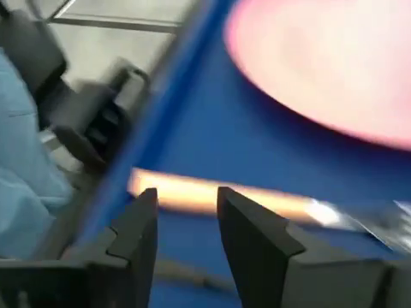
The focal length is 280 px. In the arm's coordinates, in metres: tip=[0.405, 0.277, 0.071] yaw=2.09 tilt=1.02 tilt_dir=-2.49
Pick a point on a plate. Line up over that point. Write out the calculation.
Plate: pixel (337, 69)
Going straight down, the gripper lands at: (209, 255)
Gap right in the image ≈ 0.121 m
Gap up in the image ≈ 0.145 m
Image right, in the arm's axes = (cos(yaw), sin(yaw)) = (cos(2.09), sin(2.09)) = (-0.496, 0.868)
Image up, in the arm's axes = (-sin(yaw), cos(yaw)) = (-0.868, -0.496)
Move = gap right * image right + gap up * image up = 0.121 * (-0.496, 0.868) + 0.145 * (-0.868, -0.496) = (-0.186, 0.033) m
New position = tip + move = (0.405, 0.277) + (-0.186, 0.033) = (0.219, 0.310) m
Distance to move = sqrt((-0.186)^2 + 0.033^2) = 0.189 m
Already lined up (within 0.02 m)? 0.189 >= 0.02, so no
